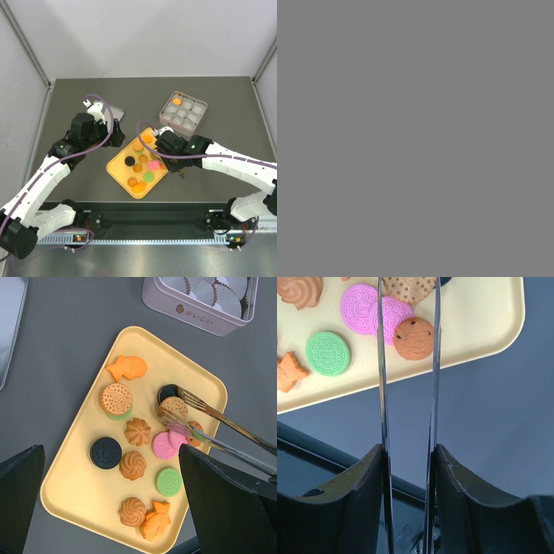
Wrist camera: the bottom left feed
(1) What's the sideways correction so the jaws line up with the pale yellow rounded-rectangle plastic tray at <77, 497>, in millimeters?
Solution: 47 to the left
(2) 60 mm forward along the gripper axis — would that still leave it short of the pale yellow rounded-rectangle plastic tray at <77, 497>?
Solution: No
